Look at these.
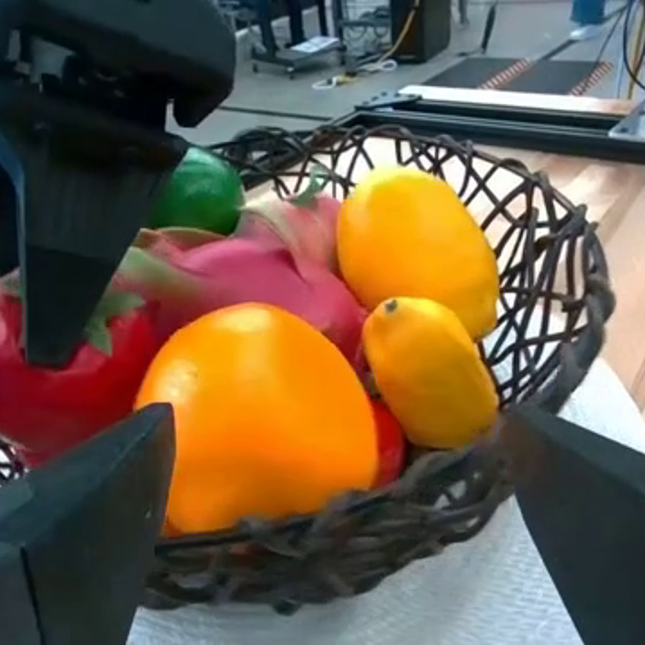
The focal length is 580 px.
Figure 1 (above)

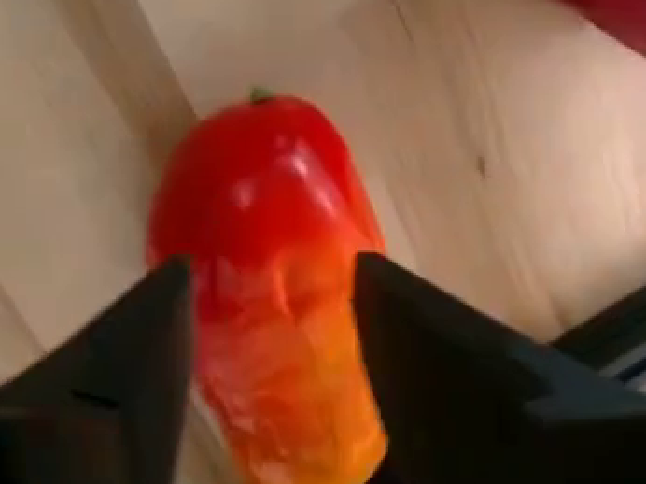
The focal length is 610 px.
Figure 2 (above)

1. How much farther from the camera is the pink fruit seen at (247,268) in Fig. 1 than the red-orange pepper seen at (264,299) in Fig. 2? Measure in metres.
0.117 m
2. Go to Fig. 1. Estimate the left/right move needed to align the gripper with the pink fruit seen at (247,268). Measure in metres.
left 0.029 m
